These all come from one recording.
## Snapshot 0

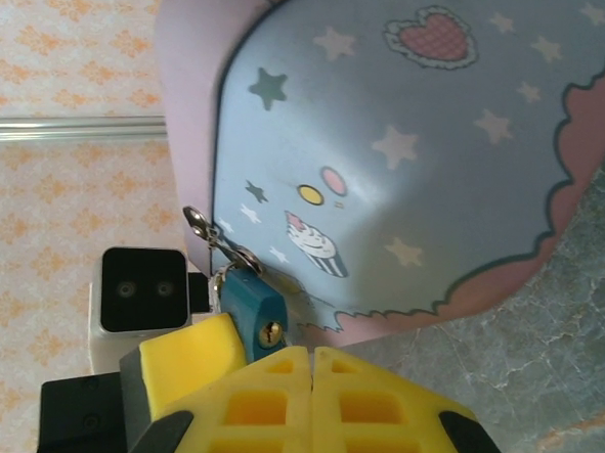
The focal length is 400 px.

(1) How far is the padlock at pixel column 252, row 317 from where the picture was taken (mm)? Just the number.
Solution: 115
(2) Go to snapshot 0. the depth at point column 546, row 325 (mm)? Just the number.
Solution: 169
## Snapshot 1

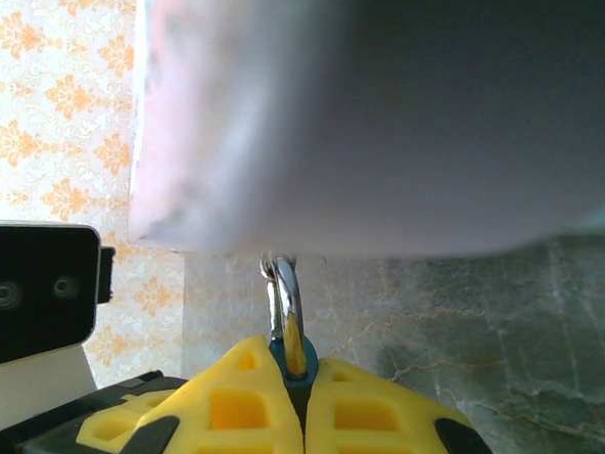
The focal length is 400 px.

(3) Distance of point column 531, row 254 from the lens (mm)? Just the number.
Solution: 81
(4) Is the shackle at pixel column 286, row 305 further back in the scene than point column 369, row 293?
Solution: No
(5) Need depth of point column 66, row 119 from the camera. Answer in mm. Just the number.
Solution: 551
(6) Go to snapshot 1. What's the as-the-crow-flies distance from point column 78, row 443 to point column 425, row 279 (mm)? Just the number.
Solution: 101
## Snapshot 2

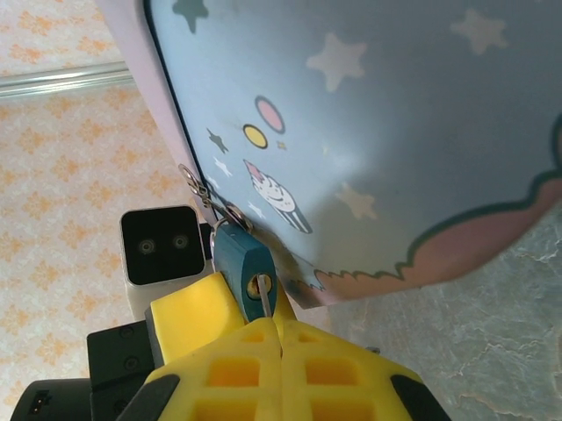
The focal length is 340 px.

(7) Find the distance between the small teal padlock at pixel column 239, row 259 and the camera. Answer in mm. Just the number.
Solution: 98
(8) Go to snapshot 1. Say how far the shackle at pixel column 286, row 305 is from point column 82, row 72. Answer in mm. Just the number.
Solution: 604
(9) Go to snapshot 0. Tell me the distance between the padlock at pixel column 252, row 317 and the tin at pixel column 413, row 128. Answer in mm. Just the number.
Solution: 73
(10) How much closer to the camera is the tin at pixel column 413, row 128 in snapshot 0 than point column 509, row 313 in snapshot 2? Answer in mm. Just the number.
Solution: 115
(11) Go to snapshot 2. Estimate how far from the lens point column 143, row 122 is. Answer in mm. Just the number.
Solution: 747
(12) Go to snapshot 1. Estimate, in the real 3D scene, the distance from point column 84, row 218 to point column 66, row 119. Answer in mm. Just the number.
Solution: 139
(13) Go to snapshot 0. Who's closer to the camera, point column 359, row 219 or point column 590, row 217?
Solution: point column 359, row 219
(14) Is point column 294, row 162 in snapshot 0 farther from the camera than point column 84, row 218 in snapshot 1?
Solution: No
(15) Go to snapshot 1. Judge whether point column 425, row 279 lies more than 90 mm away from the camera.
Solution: Yes
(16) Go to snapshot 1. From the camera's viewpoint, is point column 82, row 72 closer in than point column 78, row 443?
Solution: No
